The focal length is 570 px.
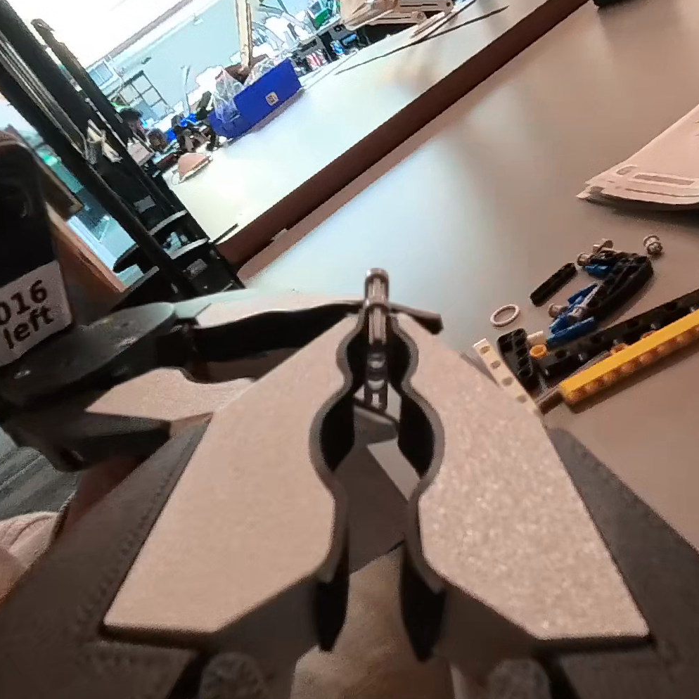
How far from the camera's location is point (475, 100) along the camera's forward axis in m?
0.69

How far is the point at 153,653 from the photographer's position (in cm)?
6.2

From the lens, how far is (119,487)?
0.275ft

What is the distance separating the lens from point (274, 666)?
0.07 m

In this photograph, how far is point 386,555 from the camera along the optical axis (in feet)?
0.77

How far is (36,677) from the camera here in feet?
0.20

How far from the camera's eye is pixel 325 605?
7.1 centimetres

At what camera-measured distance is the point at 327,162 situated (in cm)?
74.1

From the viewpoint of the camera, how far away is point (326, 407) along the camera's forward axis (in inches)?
3.90
